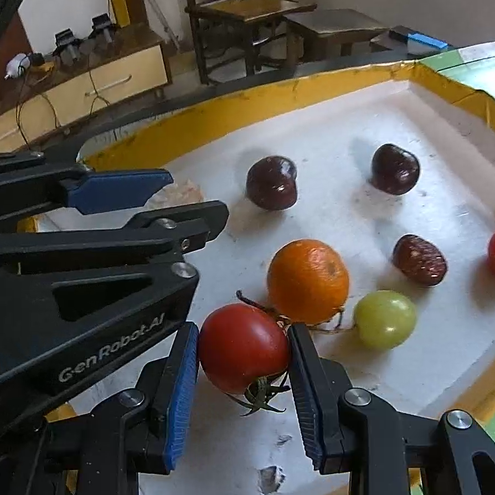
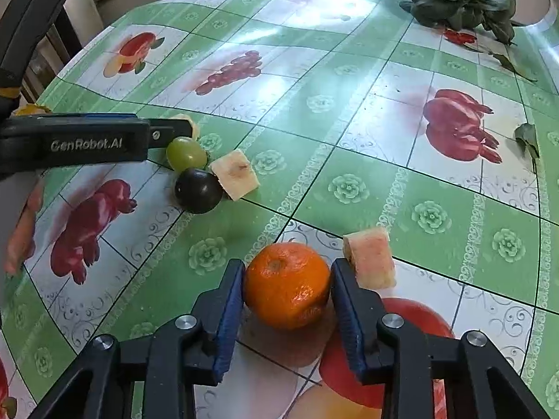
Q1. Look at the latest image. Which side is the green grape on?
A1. left

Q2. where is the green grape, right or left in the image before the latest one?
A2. right

